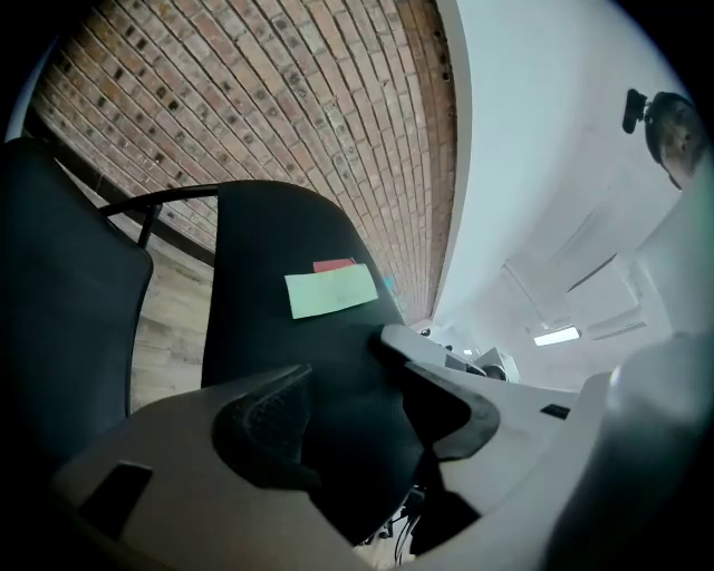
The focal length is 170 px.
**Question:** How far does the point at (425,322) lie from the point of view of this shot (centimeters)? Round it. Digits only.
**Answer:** 376

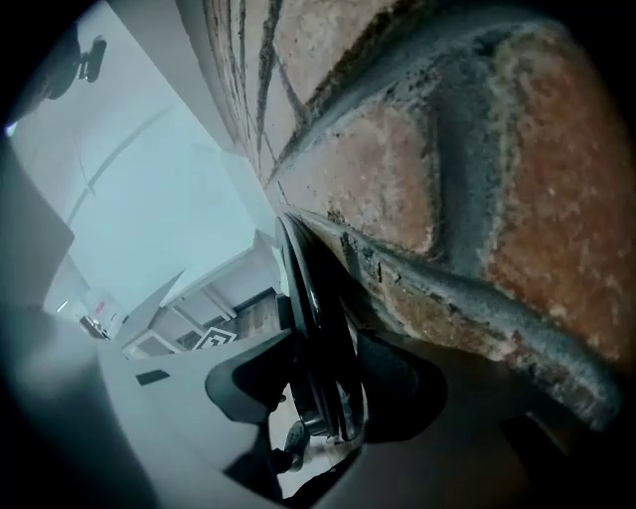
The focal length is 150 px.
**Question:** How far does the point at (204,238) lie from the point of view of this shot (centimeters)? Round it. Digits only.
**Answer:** 105

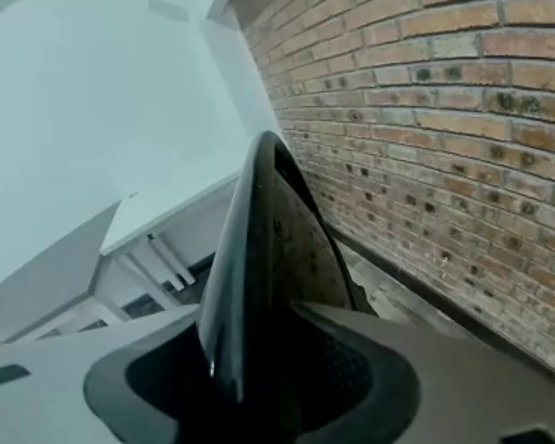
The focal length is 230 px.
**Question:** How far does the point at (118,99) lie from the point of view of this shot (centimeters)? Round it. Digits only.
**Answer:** 83

